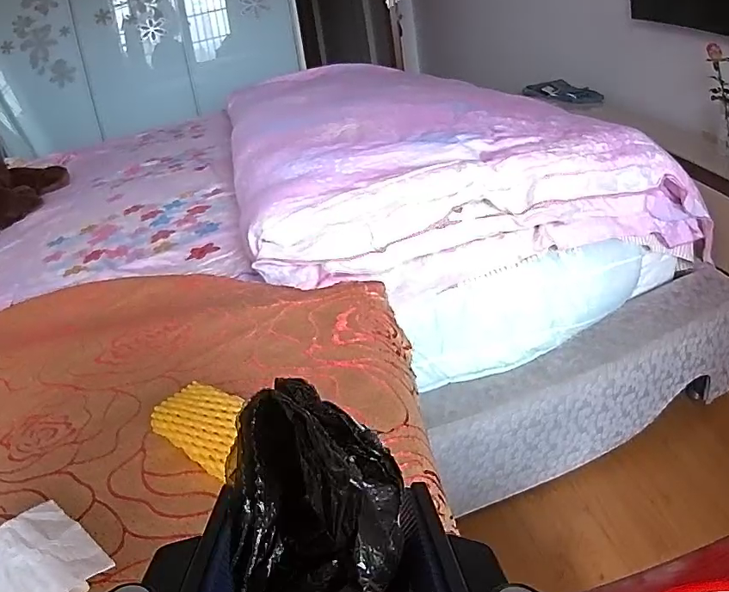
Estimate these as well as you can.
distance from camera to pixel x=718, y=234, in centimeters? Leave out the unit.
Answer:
137.5
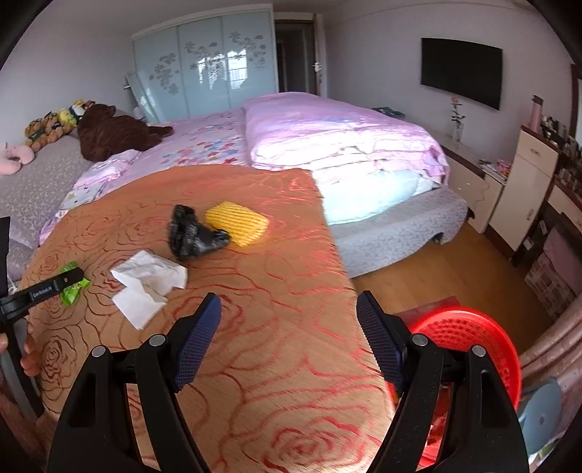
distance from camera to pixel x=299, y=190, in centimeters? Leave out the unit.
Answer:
35.0
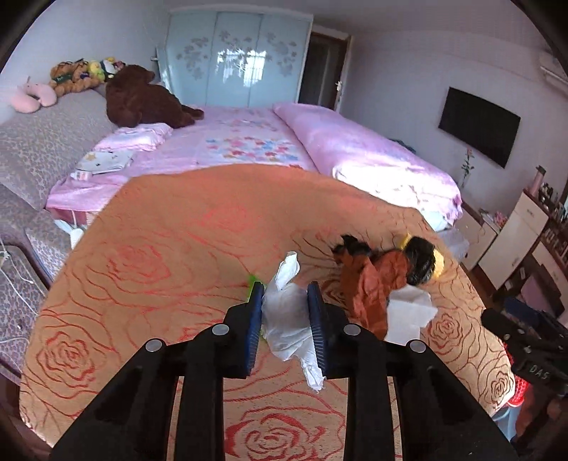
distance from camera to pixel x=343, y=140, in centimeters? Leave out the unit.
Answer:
83.4
